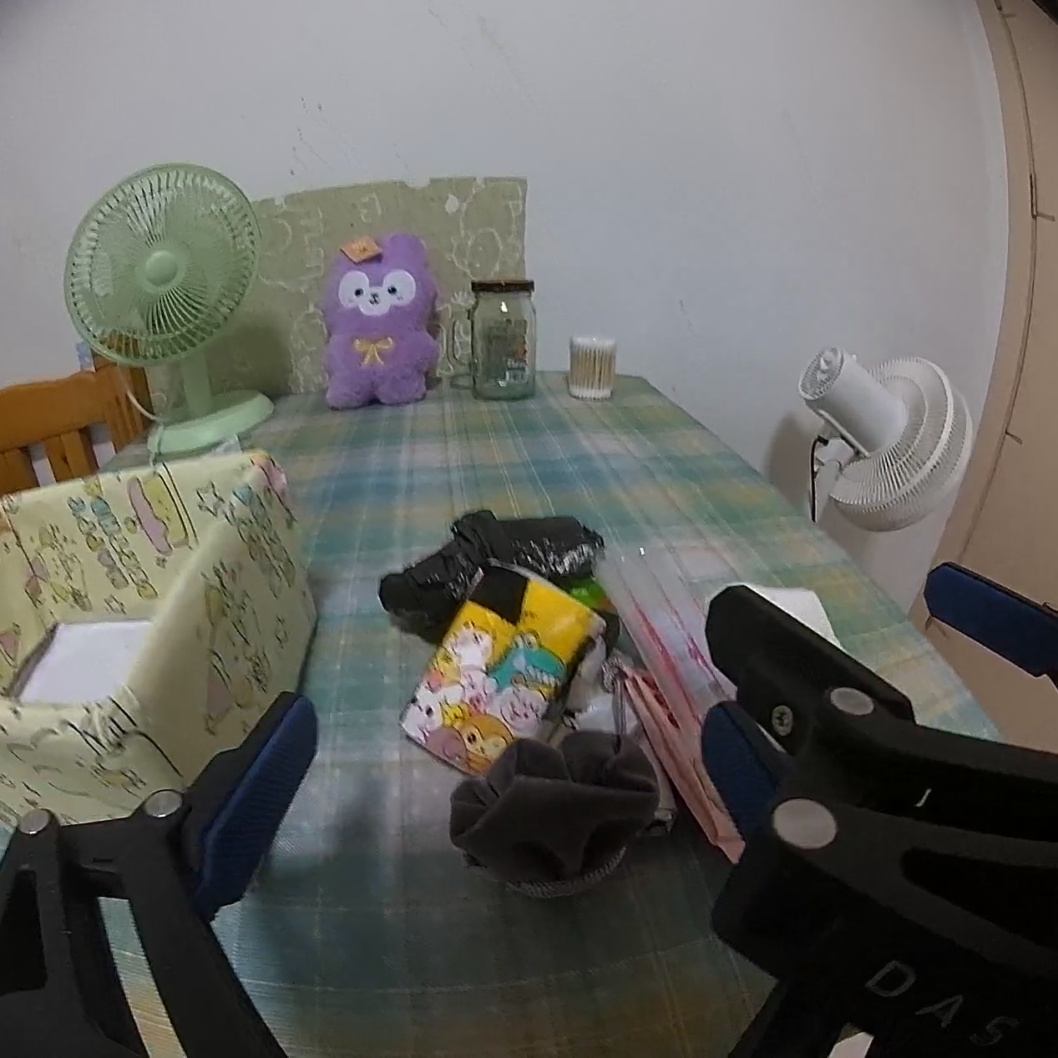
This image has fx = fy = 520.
Query: Give me the longest visible dimension of the yellow cartoon tissue pack seen at (511, 649). (Unit: centimeters) Round it.
Result: About 7 cm.
Query: Could you check which is nearer to the camera, the purple plush or the yellow cartoon tissue pack seen at (511, 649)?
Result: The yellow cartoon tissue pack.
